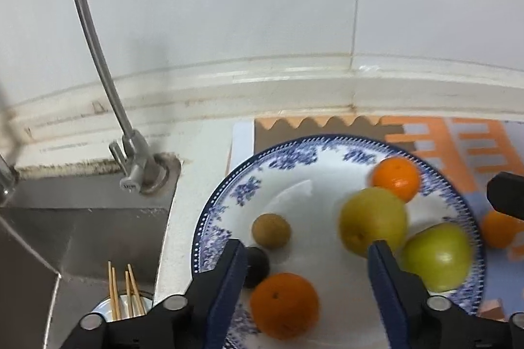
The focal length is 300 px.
If the yellow fruit at [373, 220] were shoved sideways into the small brown fruit at [270, 229], which side of the yellow fruit at [373, 220] would take the hit, right or left, as the camera sees it? -> Left.
Suppose an object were set at the exact midpoint of the yellow fruit at [373, 220] and the dark plum at [257, 267]. Would it show up right of the yellow fruit at [373, 220] in the image? -> No.
A sideways reach starts at the small brown fruit at [270, 229] and ends at the green fruit at [439, 261]. Which image direction is that, right or left? -> Right.
